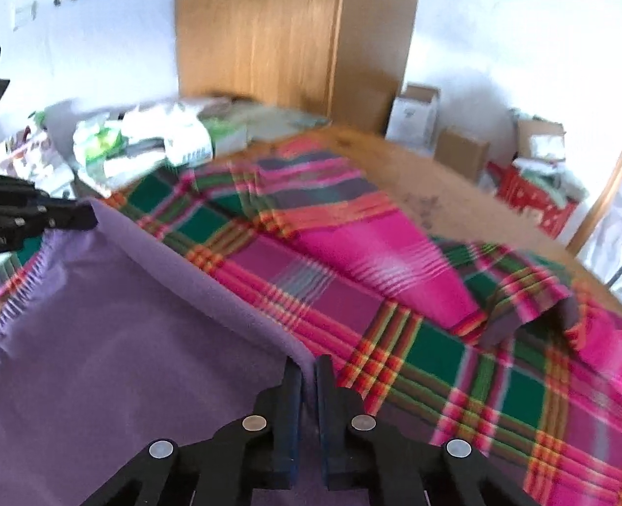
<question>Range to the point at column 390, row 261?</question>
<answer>218 mm</answer>
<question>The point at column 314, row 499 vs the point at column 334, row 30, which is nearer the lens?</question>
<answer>The point at column 314, row 499</answer>
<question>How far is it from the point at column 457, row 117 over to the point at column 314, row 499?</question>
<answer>1334 mm</answer>
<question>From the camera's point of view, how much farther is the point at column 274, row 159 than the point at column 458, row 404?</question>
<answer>173 mm</answer>
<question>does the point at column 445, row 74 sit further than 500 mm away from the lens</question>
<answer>Yes</answer>
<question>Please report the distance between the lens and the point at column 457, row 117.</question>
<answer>1069 mm</answer>
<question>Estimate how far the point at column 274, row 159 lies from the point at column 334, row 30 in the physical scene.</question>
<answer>627 mm</answer>
